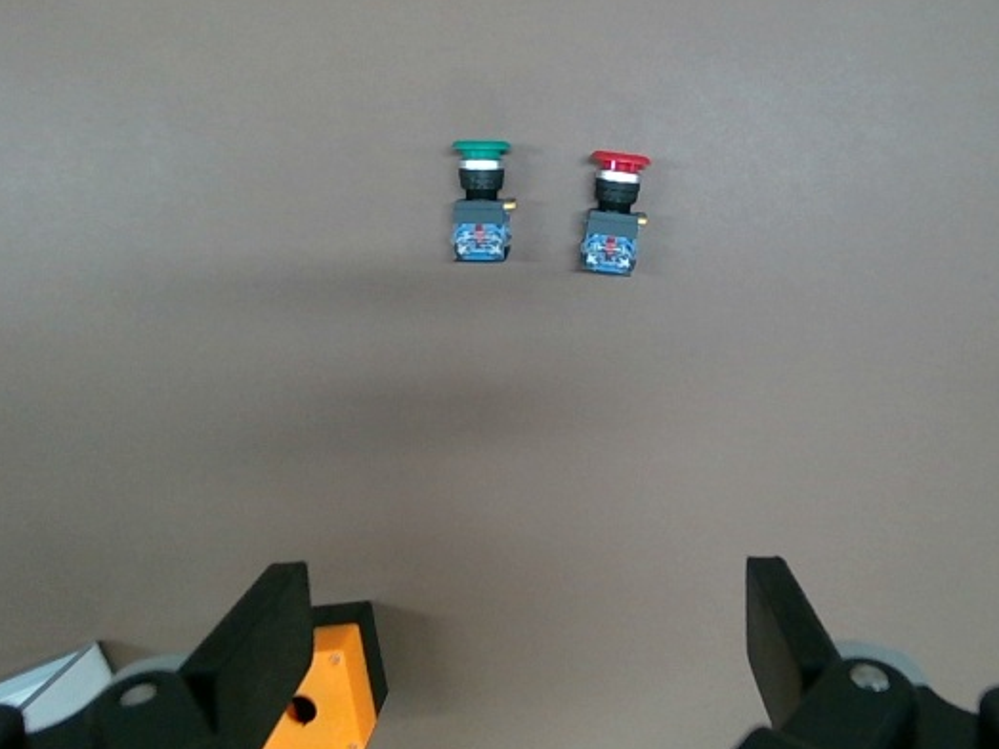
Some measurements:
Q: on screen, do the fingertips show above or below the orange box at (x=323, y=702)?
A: In the image, the fingertips are above the orange box at (x=323, y=702).
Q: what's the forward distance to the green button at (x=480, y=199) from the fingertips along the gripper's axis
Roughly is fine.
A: 33 centimeters from the fingertips.
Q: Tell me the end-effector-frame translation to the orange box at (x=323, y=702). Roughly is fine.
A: Move the gripper 15 centimeters to the left, 24 centimeters down and 30 centimeters forward.
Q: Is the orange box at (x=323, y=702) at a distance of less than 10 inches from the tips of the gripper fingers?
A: nope
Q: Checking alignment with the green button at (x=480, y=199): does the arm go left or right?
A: left
